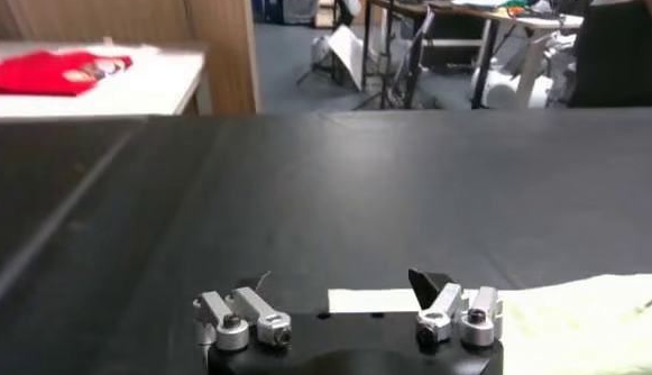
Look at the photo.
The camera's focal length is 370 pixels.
In terms of distance from the camera, by what margin does the spot at pixel 115,30 exceed the spot at pixel 273,138? I need it in centimetres. Just the number.
69
How do the spot at pixel 39,148 and the spot at pixel 377,40 compare, which is closer to the camera?
spot at pixel 39,148
Between the spot at pixel 129,336 and the spot at pixel 433,191, which is nearer the lens?
spot at pixel 129,336
Estimate how far from the lens the spot at pixel 146,302 is. I need it in centimetres. Just the number.
27
What's the 3D distance the spot at pixel 39,148 to the spot at pixel 146,302? I need it in centimetres. Just the number.
34
